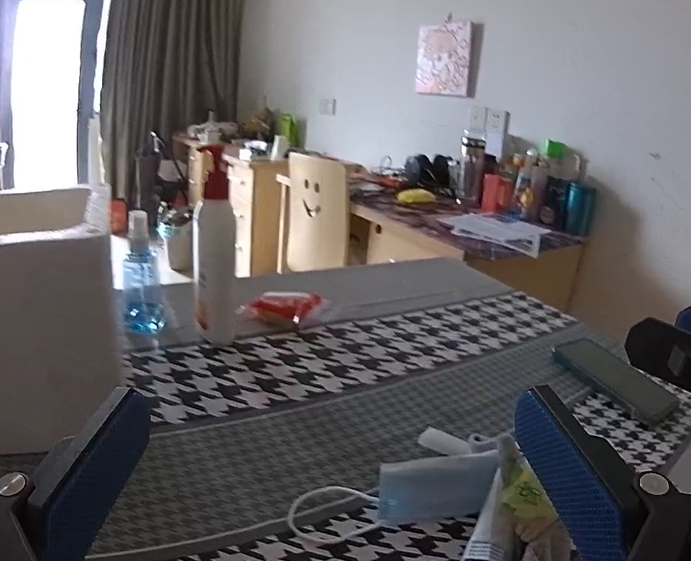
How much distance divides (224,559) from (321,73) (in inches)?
97.00

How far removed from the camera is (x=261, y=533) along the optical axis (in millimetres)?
228

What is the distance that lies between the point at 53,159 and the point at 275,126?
196.2cm

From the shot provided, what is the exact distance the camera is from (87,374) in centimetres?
24.3

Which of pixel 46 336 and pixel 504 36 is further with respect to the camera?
pixel 504 36

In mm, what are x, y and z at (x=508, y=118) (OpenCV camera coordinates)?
(543, -530, 1332)

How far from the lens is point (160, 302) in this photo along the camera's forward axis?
17.19 inches

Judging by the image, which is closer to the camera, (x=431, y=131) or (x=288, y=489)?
(x=288, y=489)

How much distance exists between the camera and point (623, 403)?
364 mm

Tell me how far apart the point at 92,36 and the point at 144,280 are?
361.8cm

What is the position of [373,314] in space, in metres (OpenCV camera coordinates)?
(0.034, 0.041, 0.530)

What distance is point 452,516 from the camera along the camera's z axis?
25.1 centimetres

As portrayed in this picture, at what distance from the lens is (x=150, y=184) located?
2.923 metres

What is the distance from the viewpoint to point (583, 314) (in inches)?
46.83

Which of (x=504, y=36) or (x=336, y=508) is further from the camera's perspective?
(x=504, y=36)

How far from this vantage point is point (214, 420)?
320 mm

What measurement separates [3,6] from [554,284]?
396.3cm

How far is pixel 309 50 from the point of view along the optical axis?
7.784 ft

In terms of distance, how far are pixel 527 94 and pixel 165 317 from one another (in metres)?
1.281

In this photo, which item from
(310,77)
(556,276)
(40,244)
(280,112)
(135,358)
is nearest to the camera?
(40,244)

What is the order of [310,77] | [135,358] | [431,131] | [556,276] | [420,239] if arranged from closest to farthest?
[135,358], [420,239], [556,276], [431,131], [310,77]

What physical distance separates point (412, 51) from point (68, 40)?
2.908 meters

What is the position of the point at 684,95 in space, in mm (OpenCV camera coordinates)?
(882, -463, 819)
